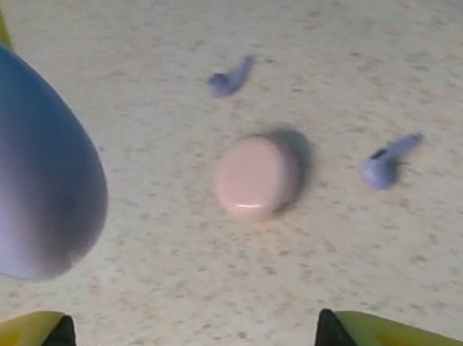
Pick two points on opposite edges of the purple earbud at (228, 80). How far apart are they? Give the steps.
Physical size ≈ 3.1 cm
Endpoints: (210, 91), (252, 67)
Size in the image = √((252 - 210)² + (91 - 67)²) = 48 px
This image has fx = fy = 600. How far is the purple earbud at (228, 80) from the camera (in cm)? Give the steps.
Distance = focal length × physical size / size in the image = 600 × 3.1 / 48 = 38.8 cm
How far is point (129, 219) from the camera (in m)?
0.396
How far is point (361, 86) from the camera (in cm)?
33.1
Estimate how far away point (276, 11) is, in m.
0.388
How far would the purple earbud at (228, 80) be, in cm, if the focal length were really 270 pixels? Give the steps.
Distance = focal length × physical size / size in the image = 270 × 3.1 / 48 = 17.4 cm
